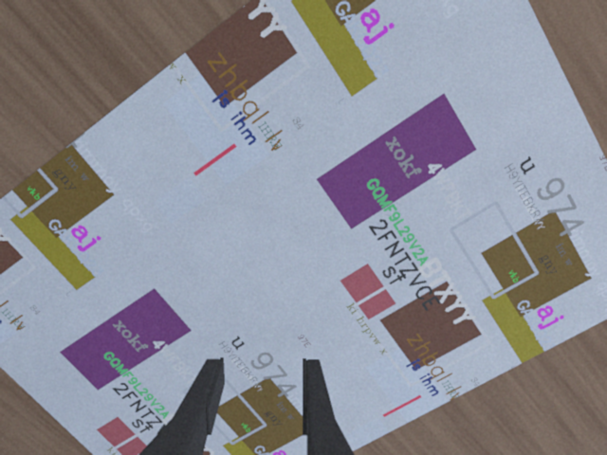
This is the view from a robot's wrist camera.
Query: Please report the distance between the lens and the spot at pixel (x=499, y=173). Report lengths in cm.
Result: Looks like 20.0 centimetres.
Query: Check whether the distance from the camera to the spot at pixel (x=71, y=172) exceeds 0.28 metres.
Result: no
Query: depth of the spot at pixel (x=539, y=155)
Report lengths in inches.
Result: 7.8 inches.
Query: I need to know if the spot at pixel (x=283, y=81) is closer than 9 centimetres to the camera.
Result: no
